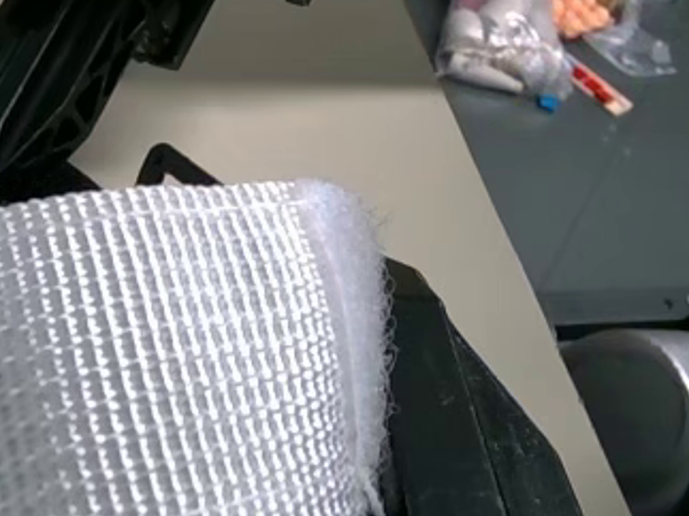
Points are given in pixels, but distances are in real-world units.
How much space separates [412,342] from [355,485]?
1.9cm

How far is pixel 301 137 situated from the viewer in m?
0.264

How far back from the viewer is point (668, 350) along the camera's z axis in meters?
0.385

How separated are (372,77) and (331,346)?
0.798 feet

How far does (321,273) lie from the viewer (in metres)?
0.063

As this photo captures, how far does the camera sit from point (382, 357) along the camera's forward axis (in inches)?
2.80

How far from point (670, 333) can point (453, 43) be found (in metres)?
1.135

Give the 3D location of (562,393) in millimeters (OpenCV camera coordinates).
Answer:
(58, 36, 236)

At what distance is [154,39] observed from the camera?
0.682 feet

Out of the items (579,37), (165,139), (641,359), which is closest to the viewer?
(165,139)

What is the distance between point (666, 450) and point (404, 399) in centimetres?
32.8

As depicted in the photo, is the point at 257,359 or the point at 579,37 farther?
the point at 579,37

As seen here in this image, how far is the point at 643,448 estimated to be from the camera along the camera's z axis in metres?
0.371

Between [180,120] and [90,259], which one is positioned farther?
[180,120]

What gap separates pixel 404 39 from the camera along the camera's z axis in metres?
0.313

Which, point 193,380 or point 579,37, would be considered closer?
point 193,380

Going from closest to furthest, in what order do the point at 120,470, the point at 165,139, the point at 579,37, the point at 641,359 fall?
the point at 120,470
the point at 165,139
the point at 641,359
the point at 579,37

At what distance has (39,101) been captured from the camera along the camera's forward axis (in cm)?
17.6

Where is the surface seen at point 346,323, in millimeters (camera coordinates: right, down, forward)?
(0, 5, 63)

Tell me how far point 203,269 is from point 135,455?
13 millimetres

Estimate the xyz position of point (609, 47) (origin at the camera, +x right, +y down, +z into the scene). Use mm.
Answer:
(493, -396, 1618)

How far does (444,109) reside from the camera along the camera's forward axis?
294 mm

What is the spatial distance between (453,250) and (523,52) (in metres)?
1.292
